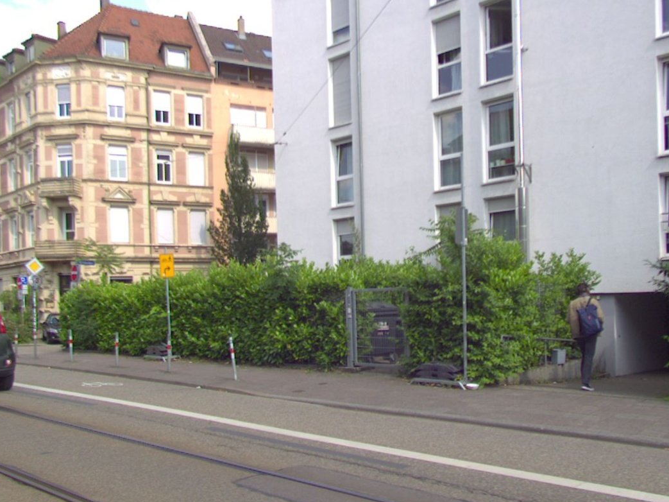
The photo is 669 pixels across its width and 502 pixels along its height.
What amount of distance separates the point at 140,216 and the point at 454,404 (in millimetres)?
32402

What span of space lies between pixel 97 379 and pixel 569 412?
11.1 metres

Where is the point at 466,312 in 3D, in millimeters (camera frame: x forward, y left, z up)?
(11234, -2345, -1075)

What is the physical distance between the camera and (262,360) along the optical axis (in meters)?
15.3

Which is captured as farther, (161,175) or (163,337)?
(161,175)

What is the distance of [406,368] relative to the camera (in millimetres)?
12408

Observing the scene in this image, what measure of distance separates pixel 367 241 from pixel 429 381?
387 inches

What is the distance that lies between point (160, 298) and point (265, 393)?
7.45m

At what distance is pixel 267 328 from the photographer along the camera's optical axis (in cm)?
1497

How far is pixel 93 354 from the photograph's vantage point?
69.1ft

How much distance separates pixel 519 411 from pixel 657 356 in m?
11.0

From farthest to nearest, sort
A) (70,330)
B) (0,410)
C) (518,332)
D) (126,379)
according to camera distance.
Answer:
(70,330), (126,379), (518,332), (0,410)

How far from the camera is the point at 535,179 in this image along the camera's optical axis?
55.9ft

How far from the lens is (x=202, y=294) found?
16726 millimetres

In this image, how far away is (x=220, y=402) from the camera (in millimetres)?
10705

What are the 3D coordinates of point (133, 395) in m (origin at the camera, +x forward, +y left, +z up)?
(11.86, 3.75, -2.61)

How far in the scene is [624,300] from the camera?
52.7 ft

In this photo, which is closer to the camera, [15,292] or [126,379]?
[126,379]

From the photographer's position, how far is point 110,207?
38339 mm

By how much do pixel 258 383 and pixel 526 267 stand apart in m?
5.85

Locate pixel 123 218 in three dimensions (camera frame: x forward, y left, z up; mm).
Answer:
(38805, 12573, 1846)

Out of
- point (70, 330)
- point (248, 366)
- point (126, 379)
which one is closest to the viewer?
point (126, 379)

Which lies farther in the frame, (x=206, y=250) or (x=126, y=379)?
(x=206, y=250)
